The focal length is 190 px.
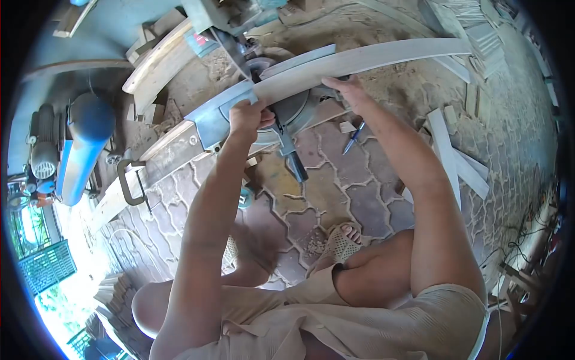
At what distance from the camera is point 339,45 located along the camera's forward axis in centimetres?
51.8

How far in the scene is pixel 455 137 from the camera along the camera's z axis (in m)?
0.495

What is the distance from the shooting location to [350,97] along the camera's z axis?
0.390 meters

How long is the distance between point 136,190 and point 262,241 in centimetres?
53.3

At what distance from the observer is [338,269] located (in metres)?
0.374

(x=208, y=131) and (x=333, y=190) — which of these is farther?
(x=333, y=190)

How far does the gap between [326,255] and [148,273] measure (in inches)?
41.96

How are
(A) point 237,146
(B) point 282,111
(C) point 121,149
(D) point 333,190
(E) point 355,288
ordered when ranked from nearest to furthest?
(E) point 355,288 → (A) point 237,146 → (B) point 282,111 → (D) point 333,190 → (C) point 121,149

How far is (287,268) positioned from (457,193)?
2.377ft

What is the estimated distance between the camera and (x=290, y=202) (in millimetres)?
603

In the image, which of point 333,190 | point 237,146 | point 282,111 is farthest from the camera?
point 333,190

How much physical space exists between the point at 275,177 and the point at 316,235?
0.794ft

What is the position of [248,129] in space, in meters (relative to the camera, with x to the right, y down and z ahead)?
(-0.084, -0.098, 0.374)

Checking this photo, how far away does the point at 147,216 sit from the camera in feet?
2.236

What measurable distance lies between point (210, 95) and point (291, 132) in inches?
14.72

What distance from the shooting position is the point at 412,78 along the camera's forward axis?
0.487 m

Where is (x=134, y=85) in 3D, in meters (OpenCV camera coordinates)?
(-0.644, -0.381, 0.496)

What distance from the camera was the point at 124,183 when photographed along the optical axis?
46.1 cm

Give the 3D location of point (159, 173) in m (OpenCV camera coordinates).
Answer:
(-0.442, -0.010, 0.521)

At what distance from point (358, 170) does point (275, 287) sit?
0.551m

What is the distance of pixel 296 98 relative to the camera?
0.459m

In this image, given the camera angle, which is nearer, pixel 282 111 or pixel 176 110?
pixel 282 111
